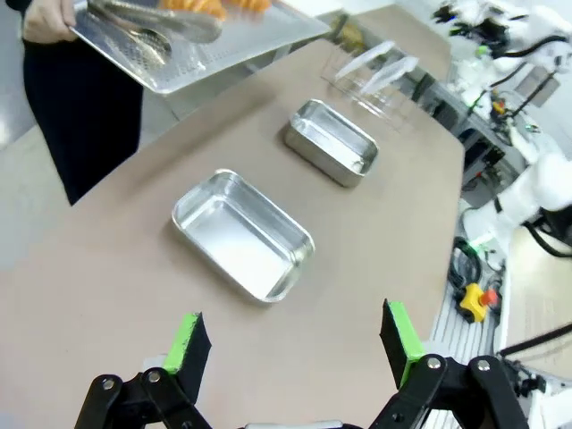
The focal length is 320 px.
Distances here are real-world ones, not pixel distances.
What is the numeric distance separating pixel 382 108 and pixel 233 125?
0.471 meters

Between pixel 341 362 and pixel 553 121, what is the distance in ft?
10.804

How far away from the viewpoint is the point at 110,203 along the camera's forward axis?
0.428 m

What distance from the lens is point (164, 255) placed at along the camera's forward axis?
1.395ft

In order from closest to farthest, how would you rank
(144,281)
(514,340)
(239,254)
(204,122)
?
1. (144,281)
2. (239,254)
3. (204,122)
4. (514,340)

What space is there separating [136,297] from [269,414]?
23.0 centimetres

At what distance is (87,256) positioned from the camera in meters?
0.378

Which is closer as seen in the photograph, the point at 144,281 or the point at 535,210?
the point at 144,281

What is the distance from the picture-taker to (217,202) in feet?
1.640

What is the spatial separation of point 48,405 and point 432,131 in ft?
3.592

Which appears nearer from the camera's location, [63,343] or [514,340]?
[63,343]

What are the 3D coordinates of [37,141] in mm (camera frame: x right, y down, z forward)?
(-1243, -390, 1258)

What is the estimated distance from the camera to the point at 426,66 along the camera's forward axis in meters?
1.293

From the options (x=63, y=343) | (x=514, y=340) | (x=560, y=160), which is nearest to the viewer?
(x=63, y=343)

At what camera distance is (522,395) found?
2.237 feet

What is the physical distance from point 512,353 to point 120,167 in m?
0.897

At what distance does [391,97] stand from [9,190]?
1.625 m

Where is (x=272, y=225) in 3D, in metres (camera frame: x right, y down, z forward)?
(-0.021, 0.009, 0.490)

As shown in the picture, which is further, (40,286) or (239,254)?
(239,254)

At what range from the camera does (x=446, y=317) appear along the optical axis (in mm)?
743

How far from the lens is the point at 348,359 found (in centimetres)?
45.1

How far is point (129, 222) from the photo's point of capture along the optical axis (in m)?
0.427

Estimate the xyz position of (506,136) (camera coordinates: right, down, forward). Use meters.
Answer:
(1.268, -0.480, 1.532)
